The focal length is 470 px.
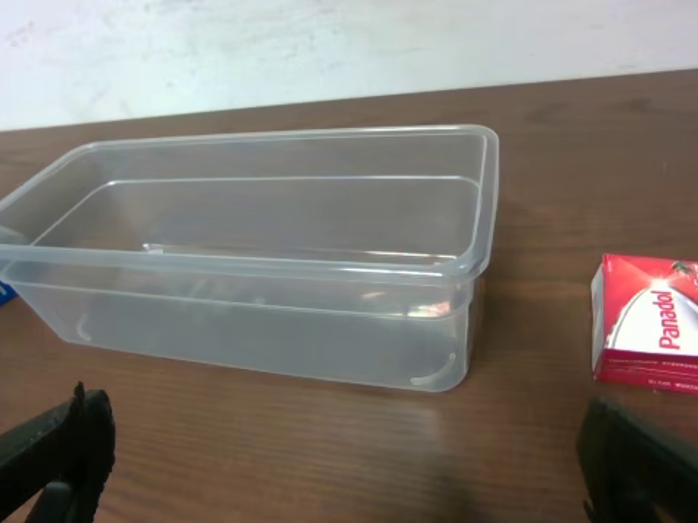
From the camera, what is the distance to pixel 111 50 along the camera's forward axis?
24.54 inches

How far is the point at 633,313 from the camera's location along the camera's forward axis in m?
0.236

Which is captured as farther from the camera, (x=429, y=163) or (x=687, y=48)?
(x=687, y=48)

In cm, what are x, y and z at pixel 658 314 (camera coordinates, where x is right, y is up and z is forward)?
(15.2, -2.6, 23.2)

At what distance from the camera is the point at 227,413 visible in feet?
0.888

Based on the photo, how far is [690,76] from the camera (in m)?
0.472

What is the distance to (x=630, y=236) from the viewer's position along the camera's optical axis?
1.051 ft

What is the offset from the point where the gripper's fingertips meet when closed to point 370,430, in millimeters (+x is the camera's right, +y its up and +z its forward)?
(12, -54, 152)

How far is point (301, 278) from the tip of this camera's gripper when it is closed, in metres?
0.110

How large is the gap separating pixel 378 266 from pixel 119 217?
26.6 centimetres

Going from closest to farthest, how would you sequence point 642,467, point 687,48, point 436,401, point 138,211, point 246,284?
point 642,467 < point 246,284 < point 436,401 < point 138,211 < point 687,48

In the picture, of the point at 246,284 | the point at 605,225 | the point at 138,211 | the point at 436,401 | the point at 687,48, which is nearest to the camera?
the point at 246,284

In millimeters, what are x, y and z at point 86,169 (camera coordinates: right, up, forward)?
(-196, 69, 349)

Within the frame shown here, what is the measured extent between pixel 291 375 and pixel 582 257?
0.204 m

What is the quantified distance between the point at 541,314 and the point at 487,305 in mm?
32

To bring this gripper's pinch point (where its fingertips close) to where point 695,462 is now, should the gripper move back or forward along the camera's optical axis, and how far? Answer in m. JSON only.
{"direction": "back", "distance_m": 0.024}

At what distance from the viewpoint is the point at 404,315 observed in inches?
8.22

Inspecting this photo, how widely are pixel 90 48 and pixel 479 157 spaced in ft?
1.970

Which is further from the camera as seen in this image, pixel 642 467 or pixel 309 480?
pixel 309 480

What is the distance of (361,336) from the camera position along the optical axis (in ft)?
0.749

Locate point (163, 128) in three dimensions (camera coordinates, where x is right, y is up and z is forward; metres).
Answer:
(-0.250, 0.180, 0.632)

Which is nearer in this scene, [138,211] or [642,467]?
[642,467]

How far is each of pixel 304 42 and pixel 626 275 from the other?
454 millimetres

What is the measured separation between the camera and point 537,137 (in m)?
0.438

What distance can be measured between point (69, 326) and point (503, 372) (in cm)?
27.7

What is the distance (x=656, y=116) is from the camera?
0.427 m

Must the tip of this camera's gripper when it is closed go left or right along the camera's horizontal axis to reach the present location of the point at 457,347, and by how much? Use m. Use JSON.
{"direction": "right", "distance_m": 0.051}
